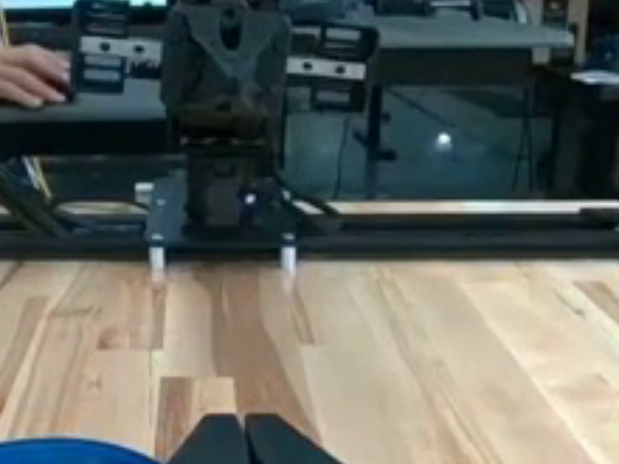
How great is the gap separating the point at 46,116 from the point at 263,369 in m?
0.658

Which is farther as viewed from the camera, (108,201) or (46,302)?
(108,201)

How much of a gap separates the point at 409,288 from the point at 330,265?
74 millimetres

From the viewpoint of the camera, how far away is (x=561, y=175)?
326.6 cm

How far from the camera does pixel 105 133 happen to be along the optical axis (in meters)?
1.132

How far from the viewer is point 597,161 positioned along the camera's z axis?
326.6 cm

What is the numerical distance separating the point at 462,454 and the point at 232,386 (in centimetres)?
14.0

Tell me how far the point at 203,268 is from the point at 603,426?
0.336m

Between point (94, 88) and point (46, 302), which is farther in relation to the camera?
point (46, 302)

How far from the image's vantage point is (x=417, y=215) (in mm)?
885

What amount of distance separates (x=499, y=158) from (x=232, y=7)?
10.705ft

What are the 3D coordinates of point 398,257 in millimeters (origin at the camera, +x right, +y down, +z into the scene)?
(71, 22, 794)

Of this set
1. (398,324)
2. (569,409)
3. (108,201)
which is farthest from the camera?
(108,201)

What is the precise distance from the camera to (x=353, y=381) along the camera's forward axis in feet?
1.841

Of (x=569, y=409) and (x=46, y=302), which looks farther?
(x=46, y=302)

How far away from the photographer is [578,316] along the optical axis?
0.680 metres

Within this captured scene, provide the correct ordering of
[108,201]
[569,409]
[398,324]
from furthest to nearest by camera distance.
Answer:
[108,201], [398,324], [569,409]

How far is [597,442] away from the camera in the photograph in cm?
50.4

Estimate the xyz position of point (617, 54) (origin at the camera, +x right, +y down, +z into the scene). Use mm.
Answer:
(880, -512, 2890)

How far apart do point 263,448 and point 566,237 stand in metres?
0.770

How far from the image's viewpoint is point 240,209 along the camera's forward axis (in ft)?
2.502

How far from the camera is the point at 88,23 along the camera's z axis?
55.3cm

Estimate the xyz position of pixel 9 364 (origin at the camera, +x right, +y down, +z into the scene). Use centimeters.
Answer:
(-19.0, 8.3, 55.3)
